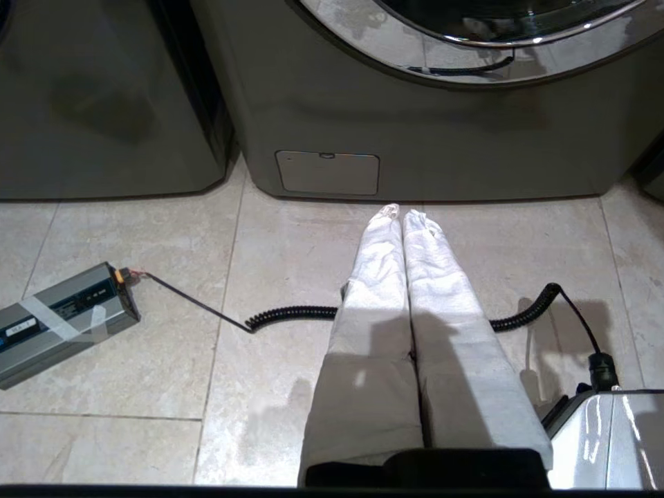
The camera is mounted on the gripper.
What is the depth value of the washer @ 414,131 (inches)?

25.0

Quick check: how far is the surface at 211,357 from the washer @ 414,131 (inches)?

17.7

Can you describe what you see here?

A gripper with two long, white-wrapped fingers points down at a tiled floor in front of dark grey front-loading appliances, with a metal box and a coiled black cable nearby.

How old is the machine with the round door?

I can't tell its age from the photo.

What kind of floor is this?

It is a floor of light beige tiles.

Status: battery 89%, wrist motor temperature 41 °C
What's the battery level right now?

It's at 89%.

Would you say the surface at 211,357 sits under 19 inches away from the camera? Answer yes or no.

no

What distance separates the surface at 214,61 from the surface at 431,52 (inches)?

10.5

